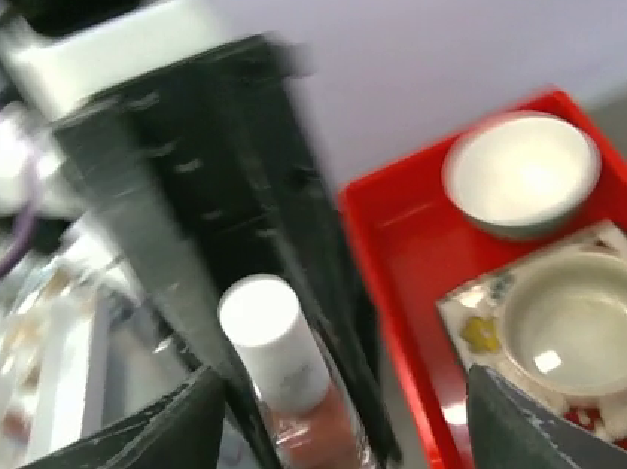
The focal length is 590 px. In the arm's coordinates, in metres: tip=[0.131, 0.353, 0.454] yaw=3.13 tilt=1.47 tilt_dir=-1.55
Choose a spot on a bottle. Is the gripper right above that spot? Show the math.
Bottle: at (310, 419)
Going straight down, the gripper lands at: (347, 377)
Error right in the image: about -0.006 m
Error up in the image: about -0.013 m
Image right, in the arm's axes = (cos(yaw), sin(yaw)) = (cos(3.13), sin(3.13)) = (-1.000, 0.012)
Image up, in the arm's axes = (-sin(yaw), cos(yaw)) = (-0.012, -1.000)
Move = error right * image right + error up * image up = -0.006 * (-1.000, 0.012) + (-0.013) * (-0.012, -1.000) = (0.006, 0.013) m
Target = tip + move = (0.131, 0.353) + (0.006, 0.013) = (0.137, 0.366) m
Length of the move = sqrt(0.006^2 + 0.013^2) = 0.014 m
Lined up (within 0.02 m)? 0.014 < 0.02, so yes
